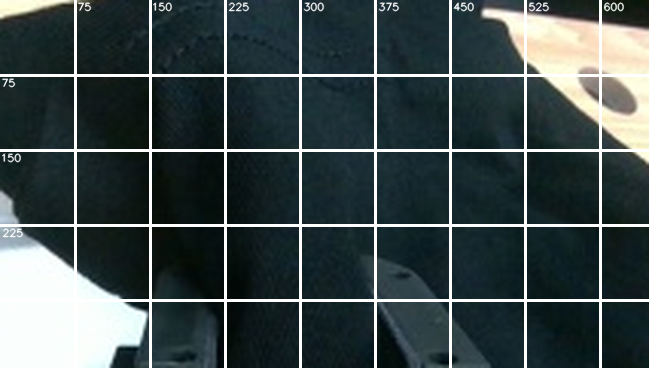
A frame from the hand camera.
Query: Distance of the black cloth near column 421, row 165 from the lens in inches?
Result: 6.5 inches
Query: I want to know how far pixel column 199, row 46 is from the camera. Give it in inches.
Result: 3.6 inches
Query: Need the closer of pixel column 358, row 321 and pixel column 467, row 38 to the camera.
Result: pixel column 358, row 321
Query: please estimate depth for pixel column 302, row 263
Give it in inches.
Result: 3.2 inches
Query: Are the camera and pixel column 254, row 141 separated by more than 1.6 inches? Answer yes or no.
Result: yes
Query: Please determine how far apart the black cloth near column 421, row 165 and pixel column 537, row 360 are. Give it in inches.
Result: 2.1 inches
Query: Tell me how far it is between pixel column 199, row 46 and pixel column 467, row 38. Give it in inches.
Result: 4.2 inches
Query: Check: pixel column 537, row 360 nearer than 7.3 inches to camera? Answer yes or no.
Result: yes
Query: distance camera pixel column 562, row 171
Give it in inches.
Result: 7.0 inches
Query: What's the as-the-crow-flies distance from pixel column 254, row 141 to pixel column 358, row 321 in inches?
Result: 1.0 inches
